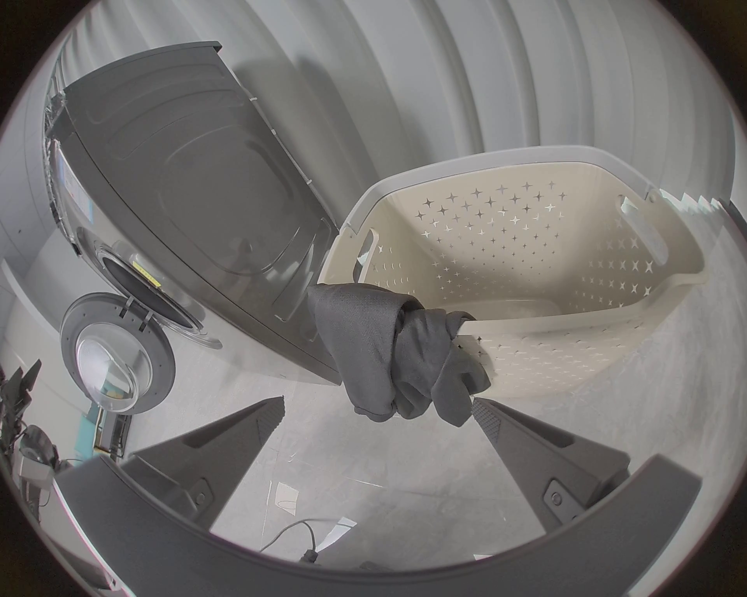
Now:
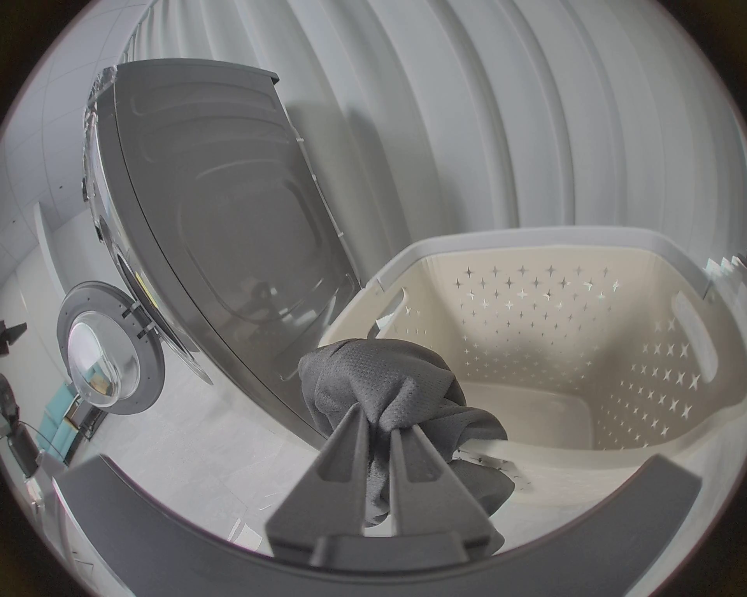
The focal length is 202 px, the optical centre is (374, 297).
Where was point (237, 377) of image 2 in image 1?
[244, 326]
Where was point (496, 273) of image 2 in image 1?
[453, 199]
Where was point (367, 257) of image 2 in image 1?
[338, 199]
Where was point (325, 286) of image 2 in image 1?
[302, 234]
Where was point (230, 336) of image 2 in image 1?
[230, 292]
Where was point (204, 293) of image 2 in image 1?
[200, 261]
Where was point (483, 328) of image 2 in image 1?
[450, 249]
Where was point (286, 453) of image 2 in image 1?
[300, 392]
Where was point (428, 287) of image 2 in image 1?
[395, 217]
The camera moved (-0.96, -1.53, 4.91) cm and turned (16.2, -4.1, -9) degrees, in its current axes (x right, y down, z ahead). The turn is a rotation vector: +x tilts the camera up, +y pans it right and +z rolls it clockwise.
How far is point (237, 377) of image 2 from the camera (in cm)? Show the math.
In image 1: (244, 326)
Lens distortion: too large to triangulate
Depth ≈ 23.9 cm
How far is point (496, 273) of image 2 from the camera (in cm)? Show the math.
In image 1: (453, 199)
Lens distortion: too large to triangulate
Depth ≈ 27.2 cm
